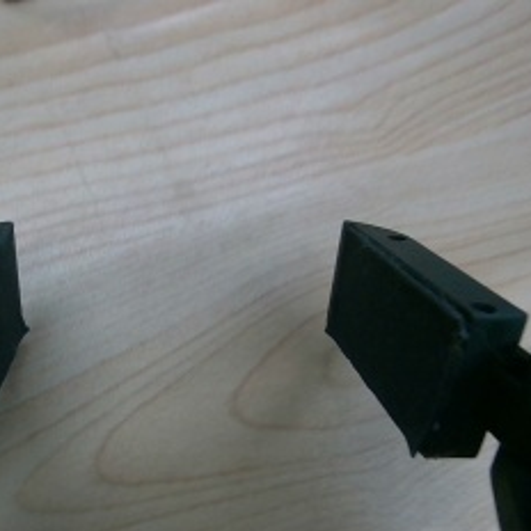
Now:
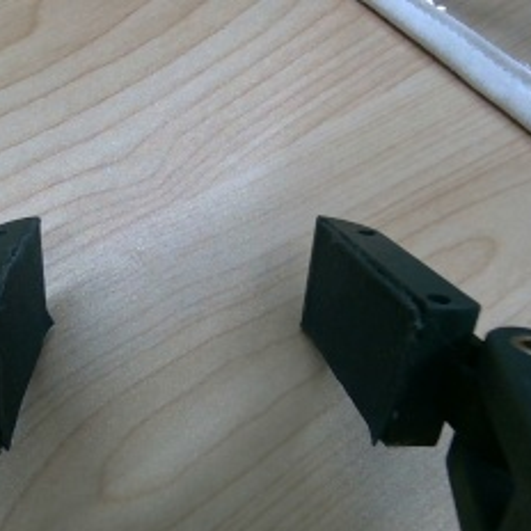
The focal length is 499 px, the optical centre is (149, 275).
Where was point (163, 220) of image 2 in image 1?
[382, 168]
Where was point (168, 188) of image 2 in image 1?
[387, 142]
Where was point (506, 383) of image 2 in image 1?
on the gripper
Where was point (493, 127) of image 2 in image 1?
out of view
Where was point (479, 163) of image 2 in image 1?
out of view
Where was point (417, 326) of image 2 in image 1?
on the gripper
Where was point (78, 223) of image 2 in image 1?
[308, 155]
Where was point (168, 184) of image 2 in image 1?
[387, 138]
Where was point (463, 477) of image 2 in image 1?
on the gripper
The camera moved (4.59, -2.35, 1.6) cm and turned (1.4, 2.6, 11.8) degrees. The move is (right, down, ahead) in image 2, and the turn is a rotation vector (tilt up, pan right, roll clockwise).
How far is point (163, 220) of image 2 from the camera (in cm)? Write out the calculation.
Same point in image 1: (382, 168)
Lens distortion: small
Corrected for the turn = (382, 168) rotated by (-1.4, -2.6, -11.8) degrees = (329, 141)
Shift in x = 329 - 163 = 166 px
Pixels from centre = 329 - 149 = 180 px
Depth = (focal length * move right - pixels from centre * move ahead) / shift = (499 * 4.59 - 180 * 1.6) / 166 = (2290.41 - 288) / 166 = 2002.41 / 166 = 12.1 cm
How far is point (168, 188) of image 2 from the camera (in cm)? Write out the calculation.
Same point in image 1: (387, 142)
Lens distortion: small
Corrected for the turn = (387, 142) rotated by (-1.4, -2.6, -11.8) degrees = (328, 115)
Shift in x = 328 - 168 = 160 px
Pixels from centre = 328 - 149 = 179 px
Depth = (focal length * move right - pixels from centre * move ahead) / shift = (499 * 4.59 - 179 * 1.6) / 160 = (2290.41 - 286.4) / 160 = 2004.01 / 160 = 12.5 cm
